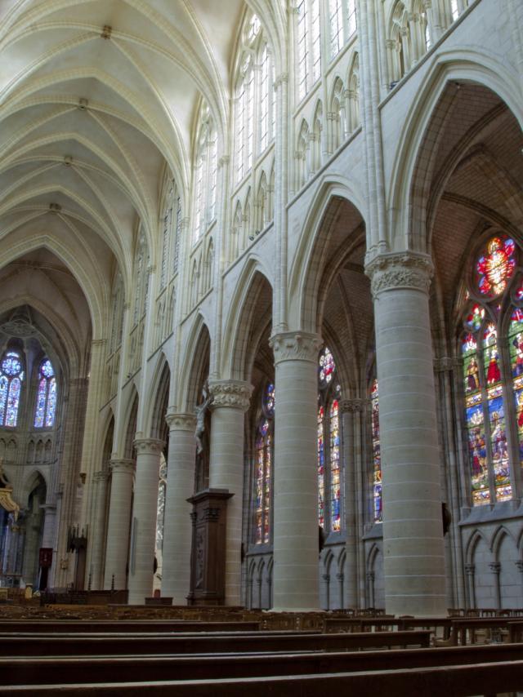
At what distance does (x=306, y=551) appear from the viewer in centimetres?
1500

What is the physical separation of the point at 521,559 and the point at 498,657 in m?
14.7

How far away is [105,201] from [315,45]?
18804mm

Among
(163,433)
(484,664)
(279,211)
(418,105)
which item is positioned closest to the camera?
(484,664)

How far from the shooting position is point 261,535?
3073 centimetres

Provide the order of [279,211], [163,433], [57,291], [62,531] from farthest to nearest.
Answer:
[57,291], [62,531], [163,433], [279,211]

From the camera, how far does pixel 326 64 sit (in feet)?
54.9

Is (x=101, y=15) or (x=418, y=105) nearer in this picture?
(x=418, y=105)

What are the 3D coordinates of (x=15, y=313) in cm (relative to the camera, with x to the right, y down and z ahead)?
(-1677, -236, 5012)

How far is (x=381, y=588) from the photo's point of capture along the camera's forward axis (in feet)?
71.2

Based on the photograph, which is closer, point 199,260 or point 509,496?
point 509,496

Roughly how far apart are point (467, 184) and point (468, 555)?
9.29 m

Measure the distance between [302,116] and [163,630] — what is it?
14216 millimetres

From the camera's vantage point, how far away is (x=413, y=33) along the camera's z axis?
13367 millimetres

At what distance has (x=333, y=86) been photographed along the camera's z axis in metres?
16.4

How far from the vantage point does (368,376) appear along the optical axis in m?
24.9

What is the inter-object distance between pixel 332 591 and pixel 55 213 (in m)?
24.1

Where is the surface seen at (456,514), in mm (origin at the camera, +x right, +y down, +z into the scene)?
(5038, 4298, 19031)

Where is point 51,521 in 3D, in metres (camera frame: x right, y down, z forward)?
(-13.36, 11.07, 46.94)

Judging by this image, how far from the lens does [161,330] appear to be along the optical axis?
2897cm

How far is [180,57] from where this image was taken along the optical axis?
25297 millimetres

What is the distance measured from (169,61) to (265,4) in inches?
268

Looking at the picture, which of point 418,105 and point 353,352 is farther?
point 353,352
